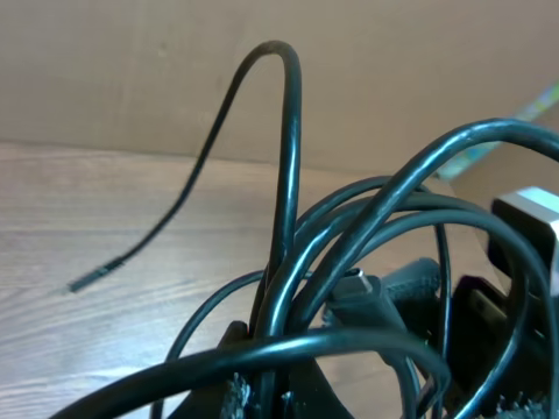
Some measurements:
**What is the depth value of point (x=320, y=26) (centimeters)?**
56.3 centimeters

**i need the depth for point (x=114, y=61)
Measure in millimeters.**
531 millimeters

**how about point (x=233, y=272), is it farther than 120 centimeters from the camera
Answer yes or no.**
no

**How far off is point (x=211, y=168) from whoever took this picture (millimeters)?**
753 millimeters

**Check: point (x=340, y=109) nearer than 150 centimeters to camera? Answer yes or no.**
yes

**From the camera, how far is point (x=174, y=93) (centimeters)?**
60.6 centimeters

